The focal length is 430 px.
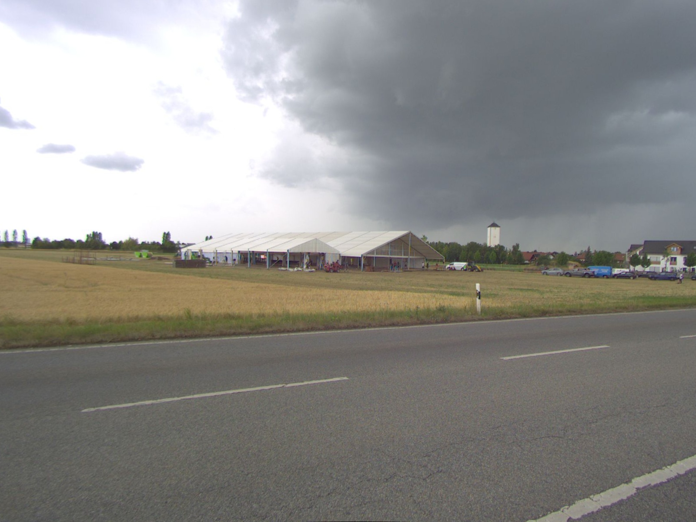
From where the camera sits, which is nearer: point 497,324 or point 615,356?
point 615,356

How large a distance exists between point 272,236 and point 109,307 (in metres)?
66.2

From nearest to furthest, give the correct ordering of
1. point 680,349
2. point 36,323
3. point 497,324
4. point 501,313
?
point 680,349 → point 36,323 → point 497,324 → point 501,313

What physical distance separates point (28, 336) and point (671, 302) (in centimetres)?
2253

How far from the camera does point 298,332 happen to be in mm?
9140

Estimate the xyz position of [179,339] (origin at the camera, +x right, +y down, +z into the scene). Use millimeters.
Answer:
(-3221, 1434, 8311)

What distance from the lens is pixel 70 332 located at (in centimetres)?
813

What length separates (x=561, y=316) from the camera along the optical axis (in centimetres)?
1282

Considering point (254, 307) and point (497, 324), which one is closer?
point (497, 324)

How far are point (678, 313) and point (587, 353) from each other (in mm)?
9794

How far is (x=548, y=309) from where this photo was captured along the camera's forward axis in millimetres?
14360

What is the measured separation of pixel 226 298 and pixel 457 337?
989 centimetres

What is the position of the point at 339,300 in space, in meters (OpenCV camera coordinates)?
(-0.34, 1.56, 17.40)

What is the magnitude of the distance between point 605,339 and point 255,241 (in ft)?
235

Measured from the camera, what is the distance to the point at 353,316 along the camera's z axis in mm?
11097

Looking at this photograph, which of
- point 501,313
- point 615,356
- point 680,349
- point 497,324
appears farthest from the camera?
point 501,313

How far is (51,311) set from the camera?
11160 millimetres

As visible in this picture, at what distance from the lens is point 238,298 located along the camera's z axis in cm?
1616

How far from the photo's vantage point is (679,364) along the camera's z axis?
661 cm

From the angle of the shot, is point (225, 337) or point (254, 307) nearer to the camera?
point (225, 337)

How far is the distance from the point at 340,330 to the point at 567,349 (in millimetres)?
4583

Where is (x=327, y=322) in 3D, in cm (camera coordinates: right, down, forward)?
(-49, 143, 1035)

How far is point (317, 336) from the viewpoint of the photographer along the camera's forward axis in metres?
8.80
